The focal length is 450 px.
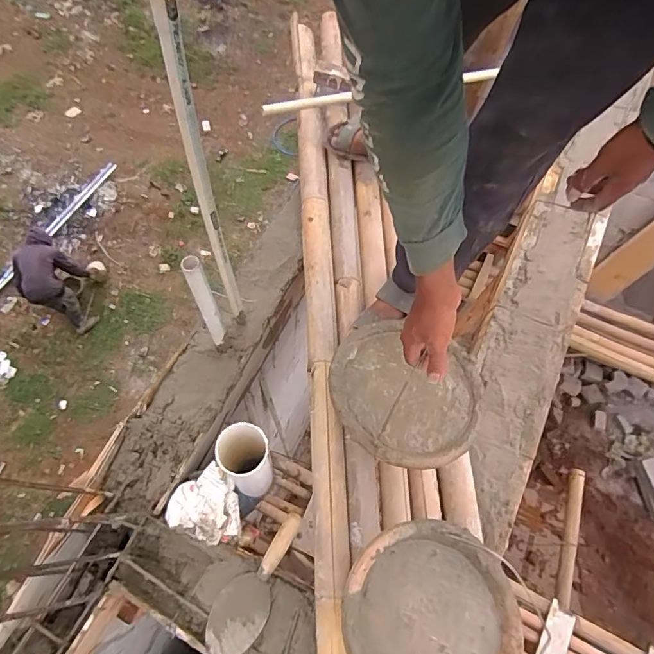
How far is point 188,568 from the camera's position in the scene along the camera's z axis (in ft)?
2.79

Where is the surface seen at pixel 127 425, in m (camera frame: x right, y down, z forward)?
(-0.410, 0.203, 0.899)

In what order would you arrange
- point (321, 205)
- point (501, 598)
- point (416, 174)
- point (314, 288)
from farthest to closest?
point (321, 205) → point (314, 288) → point (501, 598) → point (416, 174)

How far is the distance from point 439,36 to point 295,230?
2.628ft

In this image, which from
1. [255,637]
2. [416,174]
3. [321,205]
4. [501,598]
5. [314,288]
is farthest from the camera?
[321,205]

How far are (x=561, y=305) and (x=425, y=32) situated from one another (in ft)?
3.06

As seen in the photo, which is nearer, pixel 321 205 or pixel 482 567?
pixel 482 567

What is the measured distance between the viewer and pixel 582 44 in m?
0.45

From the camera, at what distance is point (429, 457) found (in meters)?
0.73

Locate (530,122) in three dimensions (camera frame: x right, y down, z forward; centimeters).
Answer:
(22.5, -22.7, 52.0)

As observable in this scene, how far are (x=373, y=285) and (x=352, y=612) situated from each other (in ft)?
2.20

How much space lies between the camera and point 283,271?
1102 mm

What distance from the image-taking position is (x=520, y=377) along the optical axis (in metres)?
1.04

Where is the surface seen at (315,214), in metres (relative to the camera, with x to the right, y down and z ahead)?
(-0.030, -0.274, 1.099)

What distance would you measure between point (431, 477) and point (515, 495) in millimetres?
188

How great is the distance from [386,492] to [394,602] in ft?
0.74

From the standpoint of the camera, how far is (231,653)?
2.491ft

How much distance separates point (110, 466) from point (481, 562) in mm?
701

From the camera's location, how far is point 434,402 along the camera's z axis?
2.520ft

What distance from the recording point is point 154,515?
86.2cm

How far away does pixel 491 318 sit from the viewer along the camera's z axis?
1.10 m

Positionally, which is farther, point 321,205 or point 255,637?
point 321,205

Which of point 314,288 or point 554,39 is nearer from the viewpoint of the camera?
point 554,39
